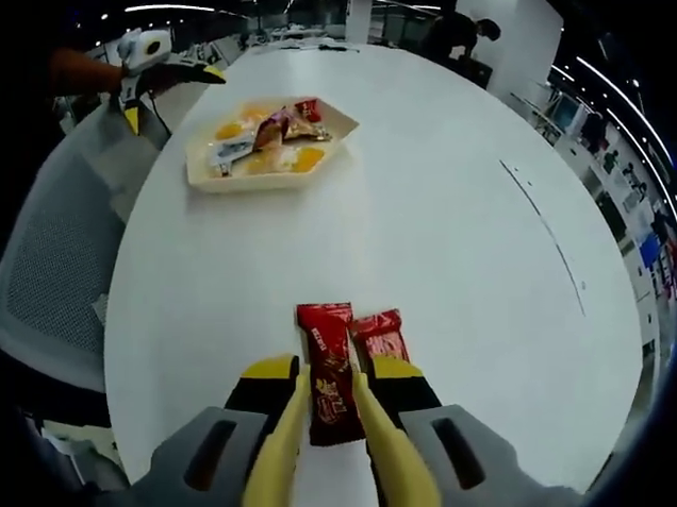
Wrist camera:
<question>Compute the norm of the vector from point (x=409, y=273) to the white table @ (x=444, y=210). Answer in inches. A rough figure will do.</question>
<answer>Straight line: 4 inches.</answer>
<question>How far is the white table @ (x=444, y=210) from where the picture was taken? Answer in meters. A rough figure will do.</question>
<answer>I'd say 0.22 meters.</answer>
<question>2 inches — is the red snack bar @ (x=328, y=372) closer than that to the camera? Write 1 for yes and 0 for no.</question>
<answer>0</answer>
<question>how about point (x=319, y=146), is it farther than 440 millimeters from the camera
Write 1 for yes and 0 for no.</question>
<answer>0</answer>
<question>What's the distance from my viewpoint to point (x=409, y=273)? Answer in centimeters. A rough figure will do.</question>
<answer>Depth: 18 centimeters.</answer>
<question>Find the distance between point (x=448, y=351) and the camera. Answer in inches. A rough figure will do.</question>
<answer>6 inches.</answer>
